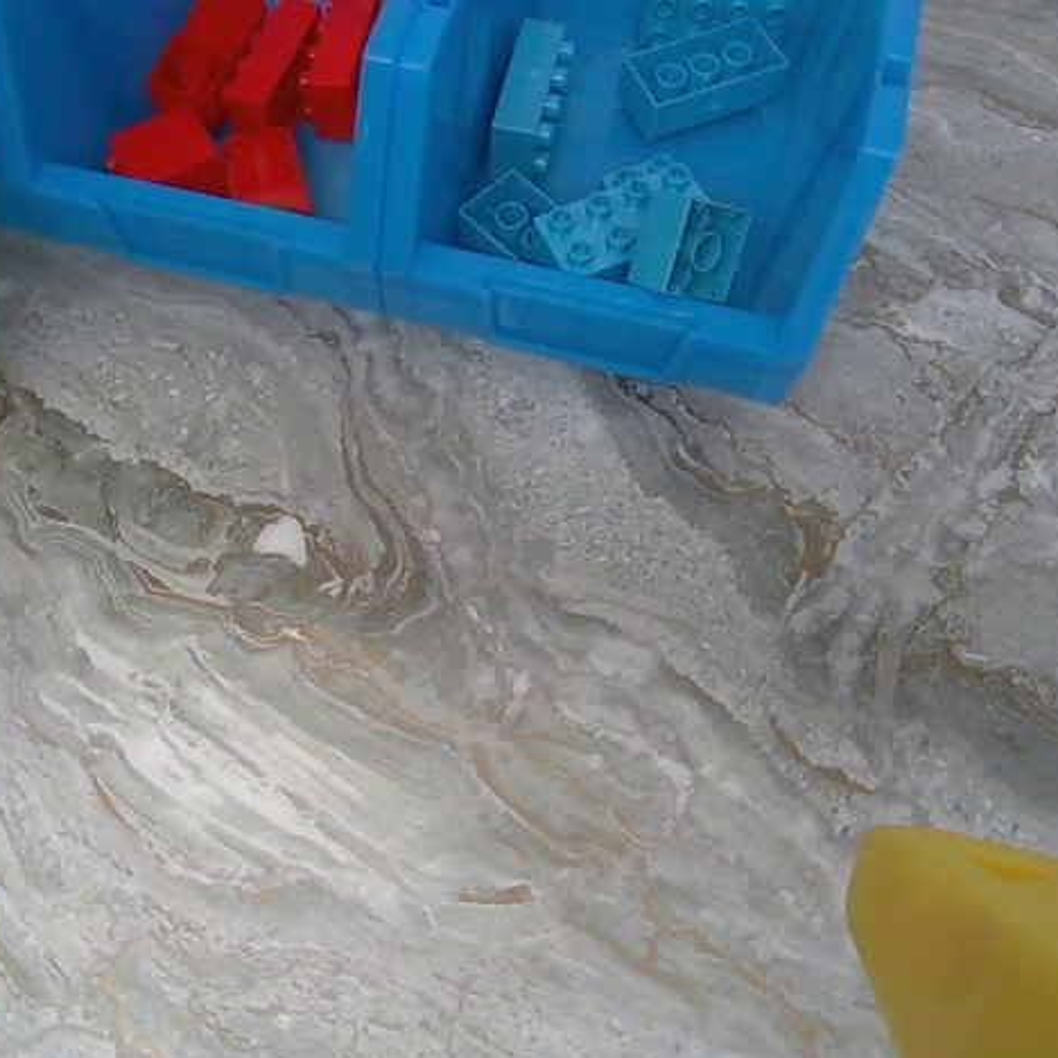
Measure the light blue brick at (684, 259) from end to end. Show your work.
Real span ≈ 3.1 cm
Opposite edges: (676, 293), (701, 199)
Span in pixels = √((701 - 676)² + (293 - 199)²) = 97 px
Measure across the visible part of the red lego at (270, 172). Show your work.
Real span ≈ 3.0 cm
Opposite edges: (229, 178), (301, 168)
Span in pixels = √((301 - 229)² + (178 - 168)²) = 73 px
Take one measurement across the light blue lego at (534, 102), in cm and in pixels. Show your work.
Real span ≈ 2.6 cm
Opposite edges: (501, 95), (560, 109)
Span in pixels = √((560 - 501)² + (109 - 95)²) = 61 px
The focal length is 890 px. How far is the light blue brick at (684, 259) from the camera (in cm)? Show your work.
Distance from the camera = focal length · real span / span in pixels = 890 · 3.1 / 97 = 28.4 cm
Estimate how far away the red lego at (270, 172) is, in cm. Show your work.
Distance from the camera = focal length · real span / span in pixels = 890 · 3.0 / 73 = 36.6 cm
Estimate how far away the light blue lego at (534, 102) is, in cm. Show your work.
Distance from the camera = focal length · real span / span in pixels = 890 · 2.6 / 61 = 37.9 cm
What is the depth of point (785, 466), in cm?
34.1
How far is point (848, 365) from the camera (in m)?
0.355
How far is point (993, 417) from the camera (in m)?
0.344
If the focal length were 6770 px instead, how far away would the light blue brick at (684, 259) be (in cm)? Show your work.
Distance from the camera = focal length · real span / span in pixels = 6770 · 3.1 / 97 = 216.4 cm
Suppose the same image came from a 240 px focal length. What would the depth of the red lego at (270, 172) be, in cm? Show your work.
Distance from the camera = focal length · real span / span in pixels = 240 · 3.0 / 73 = 9.9 cm
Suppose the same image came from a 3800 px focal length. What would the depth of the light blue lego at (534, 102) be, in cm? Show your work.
Distance from the camera = focal length · real span / span in pixels = 3800 · 2.6 / 61 = 162.0 cm
